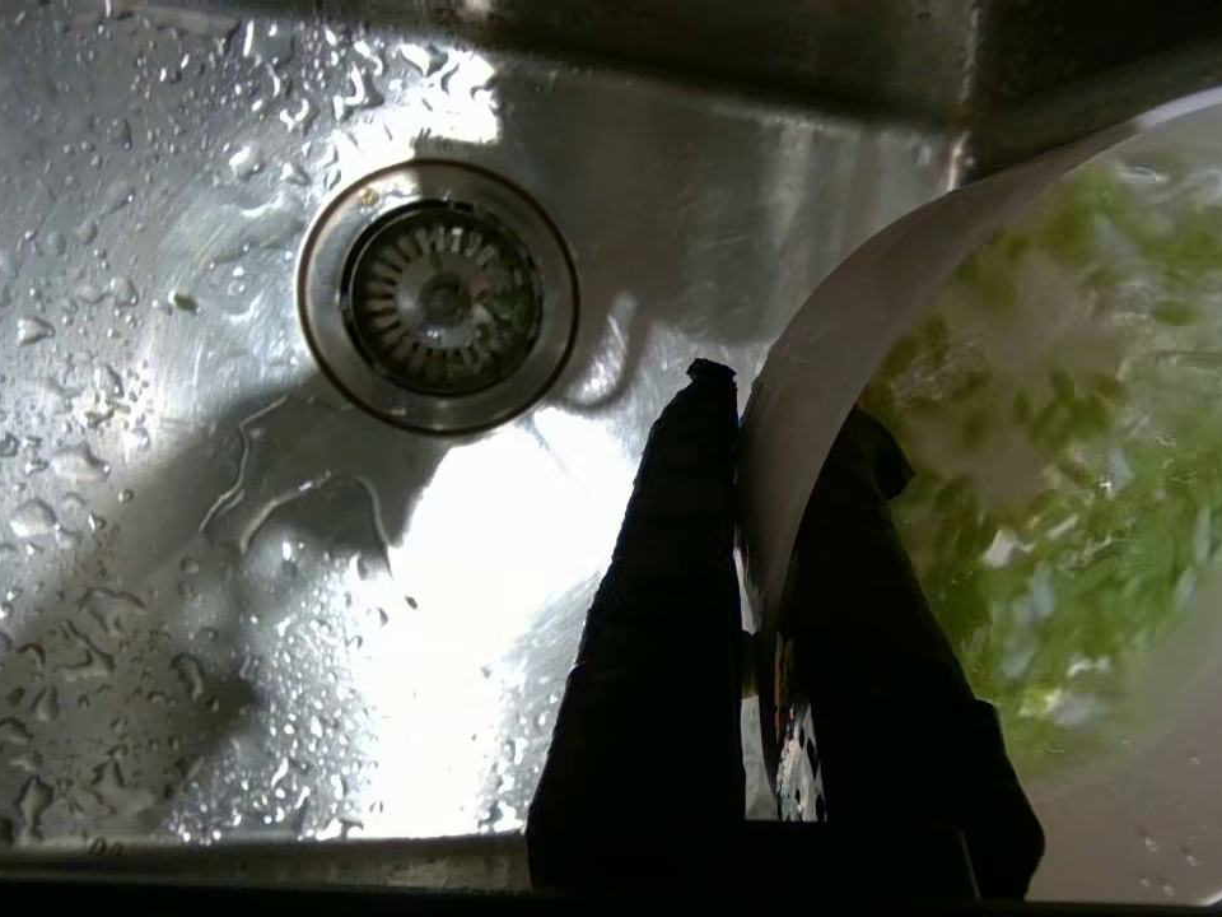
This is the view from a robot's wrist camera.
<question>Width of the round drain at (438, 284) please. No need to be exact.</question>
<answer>Width-wise, the round drain at (438, 284) comes in at 116 millimetres.</answer>
